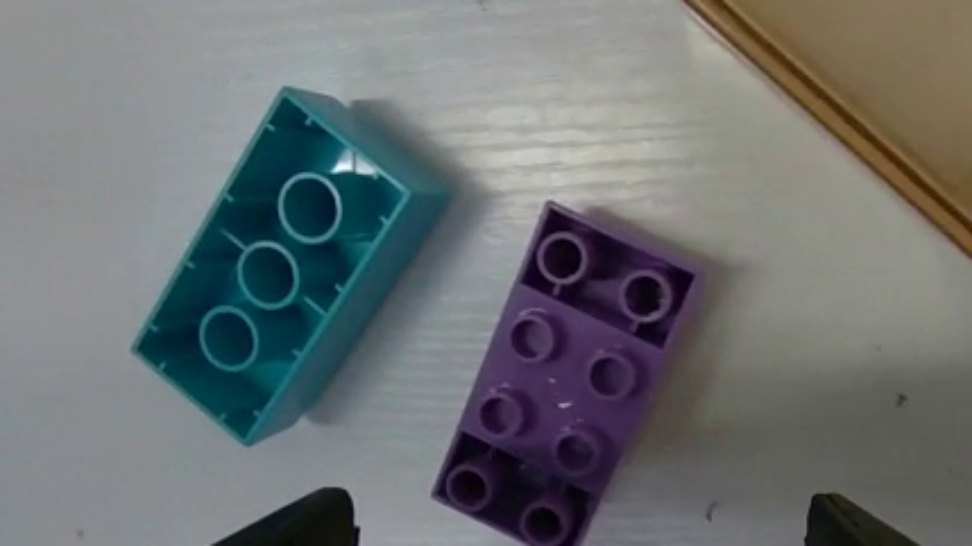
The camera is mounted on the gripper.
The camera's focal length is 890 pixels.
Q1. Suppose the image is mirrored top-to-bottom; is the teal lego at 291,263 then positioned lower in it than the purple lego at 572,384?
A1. yes

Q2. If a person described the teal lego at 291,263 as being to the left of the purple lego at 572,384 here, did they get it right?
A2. yes

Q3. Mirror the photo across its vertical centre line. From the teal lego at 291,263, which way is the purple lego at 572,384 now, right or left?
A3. left

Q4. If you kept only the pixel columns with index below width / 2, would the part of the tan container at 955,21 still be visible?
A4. no

